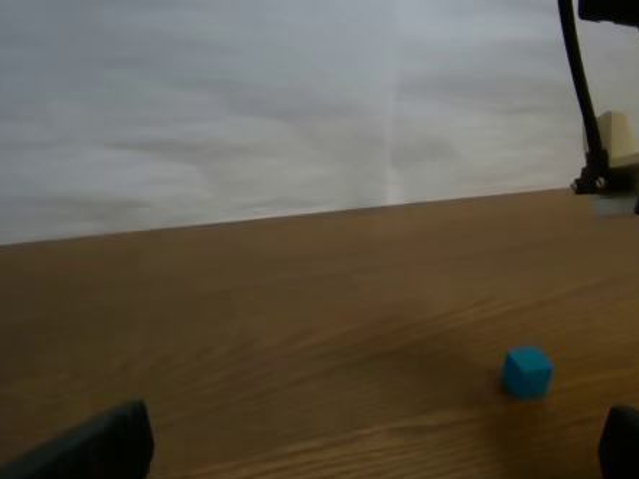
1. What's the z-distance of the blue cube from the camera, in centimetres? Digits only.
34.8
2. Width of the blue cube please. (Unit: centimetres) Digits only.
3.5
